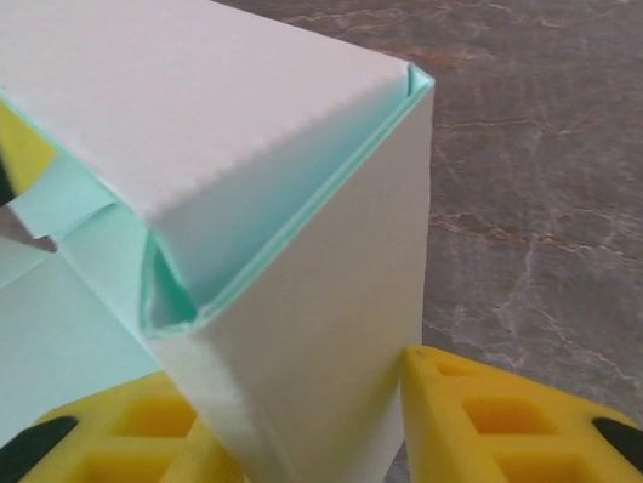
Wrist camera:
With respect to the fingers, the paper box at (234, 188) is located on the left.
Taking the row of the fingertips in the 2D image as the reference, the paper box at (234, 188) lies above it.
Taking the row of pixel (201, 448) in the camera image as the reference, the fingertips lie above it.
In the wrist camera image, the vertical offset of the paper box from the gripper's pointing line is 0.048 meters up.
